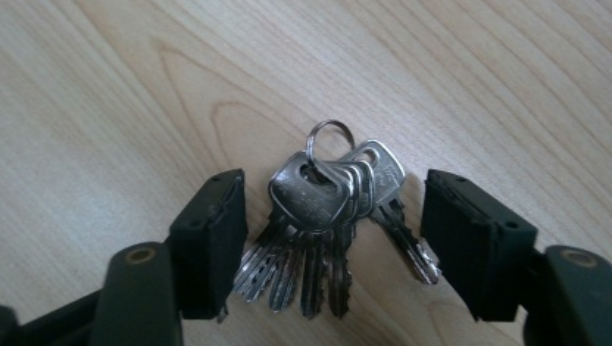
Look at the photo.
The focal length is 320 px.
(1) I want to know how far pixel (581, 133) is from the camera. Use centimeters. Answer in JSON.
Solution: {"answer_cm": 11.0}
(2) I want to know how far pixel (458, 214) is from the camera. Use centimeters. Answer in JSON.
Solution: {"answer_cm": 7.5}
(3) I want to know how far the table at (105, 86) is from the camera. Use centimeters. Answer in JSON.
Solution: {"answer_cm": 11.1}
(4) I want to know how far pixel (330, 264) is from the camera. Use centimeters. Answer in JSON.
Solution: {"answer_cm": 10.5}
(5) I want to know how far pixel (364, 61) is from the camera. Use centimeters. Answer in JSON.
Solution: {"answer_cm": 11.1}
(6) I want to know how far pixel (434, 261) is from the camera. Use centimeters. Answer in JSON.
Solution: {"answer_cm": 10.7}
